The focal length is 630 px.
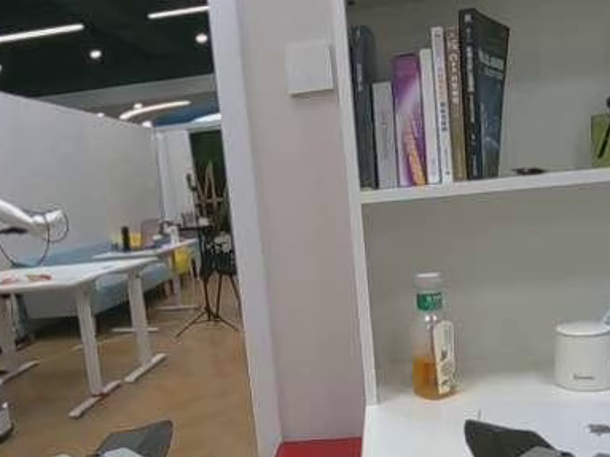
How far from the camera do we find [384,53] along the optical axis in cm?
115.0

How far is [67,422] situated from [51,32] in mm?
4384

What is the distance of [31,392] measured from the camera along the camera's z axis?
12.172 ft

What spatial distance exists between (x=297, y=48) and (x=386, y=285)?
1.538 ft

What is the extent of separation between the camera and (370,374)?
973 millimetres

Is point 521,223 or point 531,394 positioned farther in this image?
point 521,223

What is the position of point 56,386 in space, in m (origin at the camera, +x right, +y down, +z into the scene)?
(-1.547, 0.979, 3.774)

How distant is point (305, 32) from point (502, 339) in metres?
0.68

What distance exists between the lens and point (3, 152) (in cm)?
502.4

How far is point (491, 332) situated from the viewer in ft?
3.86

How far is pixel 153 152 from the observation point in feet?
22.63

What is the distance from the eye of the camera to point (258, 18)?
118.7 centimetres

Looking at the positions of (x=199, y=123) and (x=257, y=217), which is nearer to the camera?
(x=257, y=217)

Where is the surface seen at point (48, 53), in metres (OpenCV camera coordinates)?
(-2.572, -1.749, 6.365)

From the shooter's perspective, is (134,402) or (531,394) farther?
(134,402)

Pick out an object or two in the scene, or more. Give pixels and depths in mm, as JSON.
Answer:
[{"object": "mug", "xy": [593, 354], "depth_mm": 941}]

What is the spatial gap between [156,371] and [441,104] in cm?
330.9

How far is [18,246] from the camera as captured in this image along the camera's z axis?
4.69 meters
